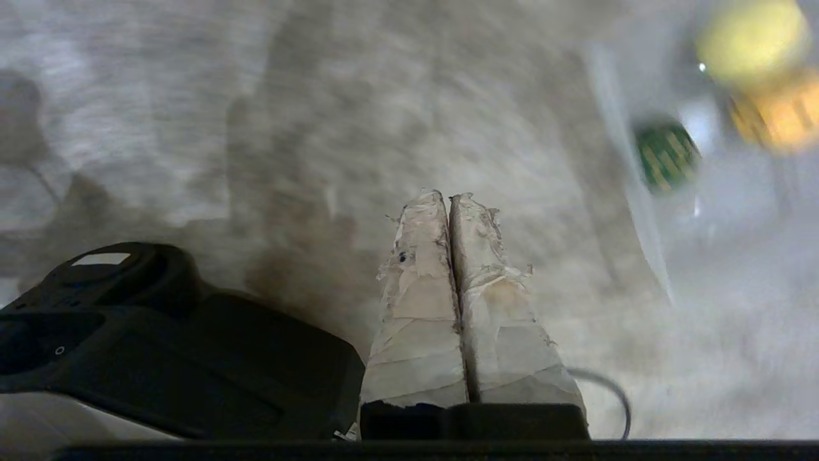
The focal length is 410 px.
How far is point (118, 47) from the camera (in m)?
0.378
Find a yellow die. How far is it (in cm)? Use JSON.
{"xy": [777, 115], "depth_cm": 38.6}
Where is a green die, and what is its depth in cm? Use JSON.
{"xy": [665, 155], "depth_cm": 40.9}
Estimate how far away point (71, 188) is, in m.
0.447
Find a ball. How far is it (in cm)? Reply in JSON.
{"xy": [751, 40], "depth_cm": 35.9}
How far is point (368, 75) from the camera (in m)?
0.384
